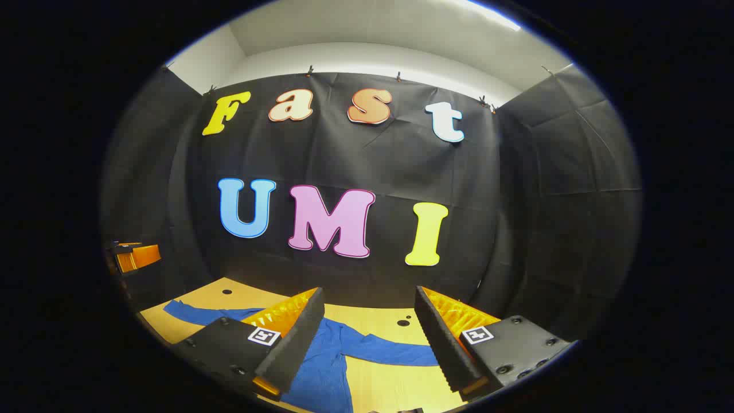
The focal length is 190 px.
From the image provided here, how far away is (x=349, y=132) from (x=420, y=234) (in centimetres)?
59.0

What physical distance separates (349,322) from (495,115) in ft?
5.085

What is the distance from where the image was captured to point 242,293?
66.4 centimetres

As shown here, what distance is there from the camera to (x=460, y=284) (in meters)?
0.790

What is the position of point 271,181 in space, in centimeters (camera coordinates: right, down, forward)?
(-42.1, -14.7, 70.9)

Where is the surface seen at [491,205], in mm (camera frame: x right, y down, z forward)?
(644, -37, 792)

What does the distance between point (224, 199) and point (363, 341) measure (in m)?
0.931

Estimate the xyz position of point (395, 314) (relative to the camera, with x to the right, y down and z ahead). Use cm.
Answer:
(13.4, 55.5, 73.5)

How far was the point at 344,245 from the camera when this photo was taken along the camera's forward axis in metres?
0.737

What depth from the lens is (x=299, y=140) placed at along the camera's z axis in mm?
711

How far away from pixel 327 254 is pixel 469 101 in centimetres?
125.1

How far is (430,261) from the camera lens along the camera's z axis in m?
0.769

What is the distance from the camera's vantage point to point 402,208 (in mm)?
749

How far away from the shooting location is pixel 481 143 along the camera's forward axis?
2.626 ft

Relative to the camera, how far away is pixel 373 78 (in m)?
0.744

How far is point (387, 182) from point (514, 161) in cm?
73.9

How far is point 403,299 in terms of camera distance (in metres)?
0.784

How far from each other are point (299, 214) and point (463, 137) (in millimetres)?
912
